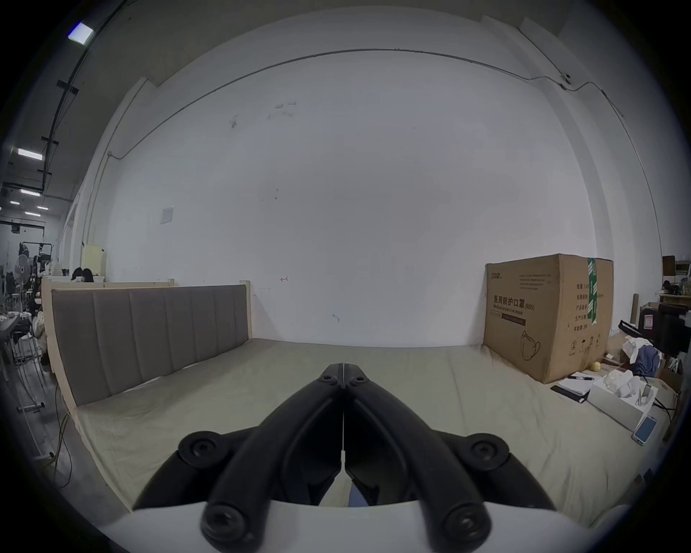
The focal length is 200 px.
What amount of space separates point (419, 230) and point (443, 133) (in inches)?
30.43

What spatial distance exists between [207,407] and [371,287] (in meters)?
0.978

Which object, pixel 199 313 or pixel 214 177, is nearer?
pixel 199 313

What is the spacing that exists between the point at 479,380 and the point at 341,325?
801 millimetres

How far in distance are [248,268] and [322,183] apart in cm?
74.7

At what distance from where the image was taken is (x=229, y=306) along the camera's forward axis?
103.6cm

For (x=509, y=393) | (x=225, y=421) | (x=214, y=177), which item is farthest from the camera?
(x=214, y=177)

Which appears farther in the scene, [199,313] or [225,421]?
[199,313]

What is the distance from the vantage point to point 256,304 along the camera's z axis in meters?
1.275

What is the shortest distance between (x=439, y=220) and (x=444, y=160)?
43.1 centimetres

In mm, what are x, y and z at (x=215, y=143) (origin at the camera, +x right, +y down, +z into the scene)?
(-1226, -1257, 1384)

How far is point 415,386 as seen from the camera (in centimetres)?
64.9

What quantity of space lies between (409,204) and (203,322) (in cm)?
128.9

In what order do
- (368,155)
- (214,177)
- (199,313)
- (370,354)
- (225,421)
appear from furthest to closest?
(214,177) → (368,155) → (370,354) → (199,313) → (225,421)

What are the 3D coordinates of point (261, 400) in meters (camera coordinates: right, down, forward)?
(-0.267, 0.392, 0.538)

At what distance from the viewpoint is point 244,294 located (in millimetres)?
1208

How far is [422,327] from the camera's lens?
1.122m

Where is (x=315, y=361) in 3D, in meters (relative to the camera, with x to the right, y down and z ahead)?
(-0.144, 0.400, 0.916)

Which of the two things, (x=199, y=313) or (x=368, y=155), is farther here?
(x=368, y=155)

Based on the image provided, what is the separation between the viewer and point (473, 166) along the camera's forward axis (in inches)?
42.02

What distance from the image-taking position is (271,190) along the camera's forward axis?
1.275 metres

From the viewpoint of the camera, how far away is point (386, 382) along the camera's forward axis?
697 mm

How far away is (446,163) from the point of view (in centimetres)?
109.9
